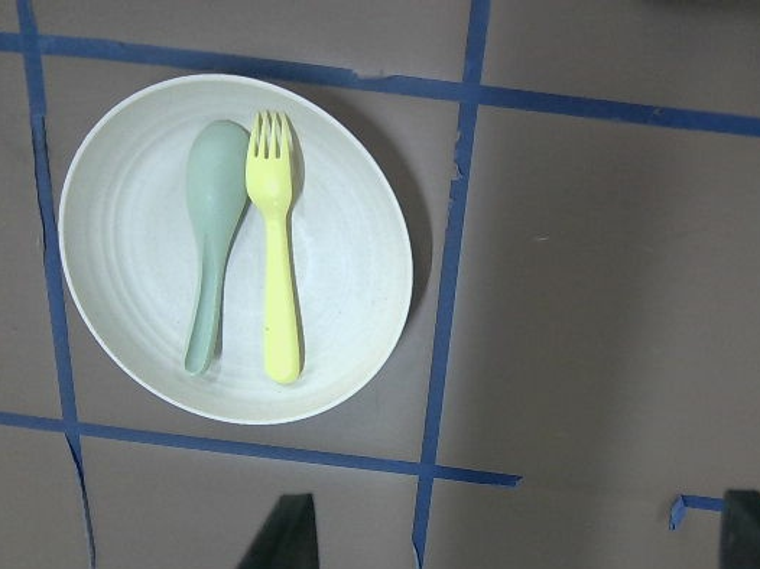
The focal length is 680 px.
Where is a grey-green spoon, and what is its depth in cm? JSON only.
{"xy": [213, 230], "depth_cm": 38.1}
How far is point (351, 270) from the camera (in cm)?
40.1
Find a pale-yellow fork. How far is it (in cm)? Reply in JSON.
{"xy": [278, 244], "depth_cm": 38.8}
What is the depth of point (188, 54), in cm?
36.4
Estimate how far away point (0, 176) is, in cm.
39.2
